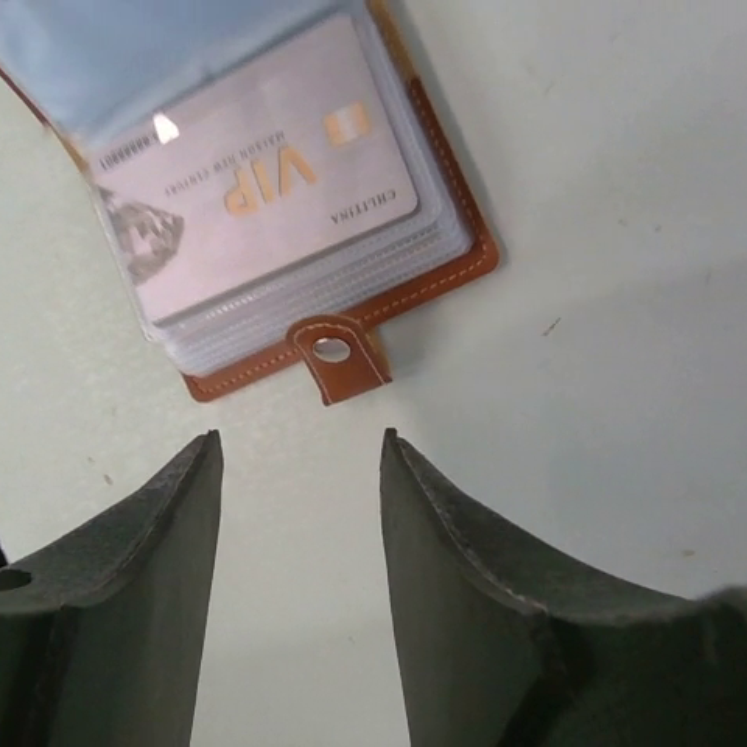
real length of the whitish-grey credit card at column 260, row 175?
0.086 m.
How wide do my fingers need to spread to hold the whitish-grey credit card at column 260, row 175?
0.055 m.
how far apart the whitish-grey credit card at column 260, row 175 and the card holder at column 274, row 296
0.034 m.
